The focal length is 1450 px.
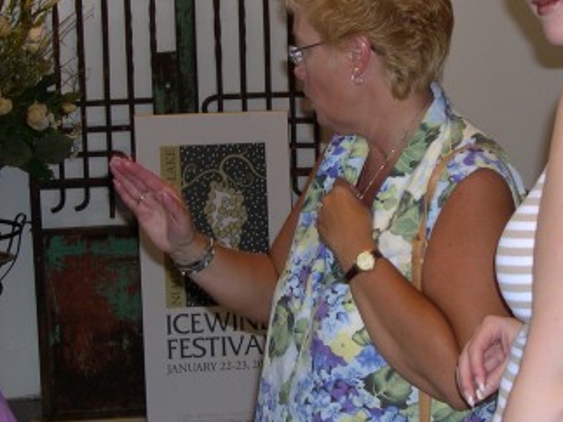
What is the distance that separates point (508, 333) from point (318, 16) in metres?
0.71

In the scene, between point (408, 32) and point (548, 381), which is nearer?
point (548, 381)

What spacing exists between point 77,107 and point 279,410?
8.96 feet

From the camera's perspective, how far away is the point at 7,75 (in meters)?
4.06

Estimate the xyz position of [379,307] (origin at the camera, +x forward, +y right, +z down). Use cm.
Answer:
(197, 13, 13)

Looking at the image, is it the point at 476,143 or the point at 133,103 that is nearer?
the point at 476,143

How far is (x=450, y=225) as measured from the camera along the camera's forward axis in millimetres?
1971

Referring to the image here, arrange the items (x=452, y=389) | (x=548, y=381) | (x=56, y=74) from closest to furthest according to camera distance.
1. (x=548, y=381)
2. (x=452, y=389)
3. (x=56, y=74)

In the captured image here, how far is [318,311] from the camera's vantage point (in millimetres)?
2116

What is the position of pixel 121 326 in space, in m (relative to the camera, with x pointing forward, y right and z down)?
(4.82, -0.53, 0.38)

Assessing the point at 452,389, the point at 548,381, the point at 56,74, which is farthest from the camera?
the point at 56,74

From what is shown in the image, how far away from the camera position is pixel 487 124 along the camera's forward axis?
501cm

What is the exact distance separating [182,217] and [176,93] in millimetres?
2414

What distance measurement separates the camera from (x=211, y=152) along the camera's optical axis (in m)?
4.56

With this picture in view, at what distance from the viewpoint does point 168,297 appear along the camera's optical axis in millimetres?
4609

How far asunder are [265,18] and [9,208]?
1056 mm

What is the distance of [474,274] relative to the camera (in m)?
1.94

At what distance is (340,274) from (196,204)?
2500 mm

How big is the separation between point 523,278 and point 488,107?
3.59 m

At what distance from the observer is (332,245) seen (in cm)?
205

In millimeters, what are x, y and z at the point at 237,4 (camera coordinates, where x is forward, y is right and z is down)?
(4766, -144, -682)

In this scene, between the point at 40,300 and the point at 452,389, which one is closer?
the point at 452,389

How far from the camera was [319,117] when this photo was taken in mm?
2306
